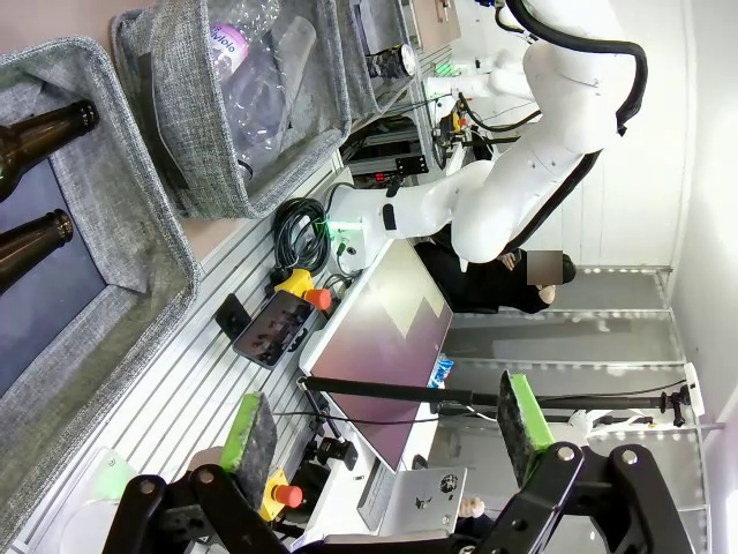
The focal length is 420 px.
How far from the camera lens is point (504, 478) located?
264.5 cm

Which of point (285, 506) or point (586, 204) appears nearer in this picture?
point (285, 506)

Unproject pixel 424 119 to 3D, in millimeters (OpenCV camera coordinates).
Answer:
(250, -740, 1782)

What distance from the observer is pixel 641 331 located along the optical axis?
10.412ft

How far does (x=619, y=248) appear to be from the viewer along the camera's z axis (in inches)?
134.07

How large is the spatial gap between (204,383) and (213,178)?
388mm

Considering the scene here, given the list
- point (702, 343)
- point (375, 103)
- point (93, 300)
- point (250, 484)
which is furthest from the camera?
point (702, 343)

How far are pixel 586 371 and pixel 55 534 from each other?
3.564 meters

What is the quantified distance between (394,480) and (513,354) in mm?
2678

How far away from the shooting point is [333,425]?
826 mm

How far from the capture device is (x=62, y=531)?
0.331 m

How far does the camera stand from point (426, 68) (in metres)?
1.625

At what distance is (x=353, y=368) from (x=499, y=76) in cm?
149.2

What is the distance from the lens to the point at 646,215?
310.2cm

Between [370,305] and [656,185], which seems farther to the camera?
[656,185]

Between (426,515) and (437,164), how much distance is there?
157.8cm

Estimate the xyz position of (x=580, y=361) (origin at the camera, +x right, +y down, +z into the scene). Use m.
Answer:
(1.788, 0.665, 3.195)

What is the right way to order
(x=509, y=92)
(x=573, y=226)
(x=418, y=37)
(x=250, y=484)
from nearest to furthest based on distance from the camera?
(x=250, y=484), (x=418, y=37), (x=509, y=92), (x=573, y=226)

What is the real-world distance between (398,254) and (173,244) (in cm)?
90.9

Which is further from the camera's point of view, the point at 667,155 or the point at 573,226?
the point at 573,226

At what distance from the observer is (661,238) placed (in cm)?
317.3

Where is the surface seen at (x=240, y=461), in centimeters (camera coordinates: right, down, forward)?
(-3.4, 4.6, 9.9)

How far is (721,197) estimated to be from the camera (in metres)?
2.275
